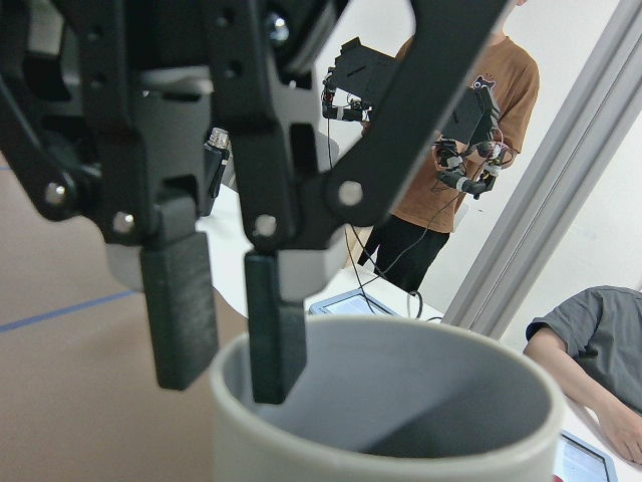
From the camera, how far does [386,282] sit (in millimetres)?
1289

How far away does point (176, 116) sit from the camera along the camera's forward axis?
4.09 inches

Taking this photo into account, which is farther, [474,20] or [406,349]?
[406,349]

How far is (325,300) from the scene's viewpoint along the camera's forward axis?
0.986 m

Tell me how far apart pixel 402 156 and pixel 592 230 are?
238.5 centimetres

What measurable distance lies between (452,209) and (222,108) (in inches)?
61.43

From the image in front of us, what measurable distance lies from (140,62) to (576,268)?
2.438 meters

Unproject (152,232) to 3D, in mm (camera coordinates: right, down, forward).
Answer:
(-37, -2, 102)

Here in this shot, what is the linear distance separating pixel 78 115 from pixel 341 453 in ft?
0.307

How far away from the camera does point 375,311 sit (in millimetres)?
1037

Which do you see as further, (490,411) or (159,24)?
(490,411)

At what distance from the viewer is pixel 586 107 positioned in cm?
42.5

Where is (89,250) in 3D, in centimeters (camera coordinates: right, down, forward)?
(-34.5, 1.6, 68.9)

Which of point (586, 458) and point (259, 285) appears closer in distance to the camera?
point (259, 285)

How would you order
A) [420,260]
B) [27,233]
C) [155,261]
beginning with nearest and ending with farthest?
[155,261] → [27,233] → [420,260]

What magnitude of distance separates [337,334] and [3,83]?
11.3cm

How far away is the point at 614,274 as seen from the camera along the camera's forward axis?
212.4 centimetres

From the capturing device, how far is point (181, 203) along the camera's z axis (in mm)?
107

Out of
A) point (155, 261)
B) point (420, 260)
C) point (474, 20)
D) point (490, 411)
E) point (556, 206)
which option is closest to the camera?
point (474, 20)

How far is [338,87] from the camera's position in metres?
1.202

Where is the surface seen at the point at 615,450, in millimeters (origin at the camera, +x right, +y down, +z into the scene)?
(597, 430, 939)

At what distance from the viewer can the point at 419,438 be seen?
0.153 metres

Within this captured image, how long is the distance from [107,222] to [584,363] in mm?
1365
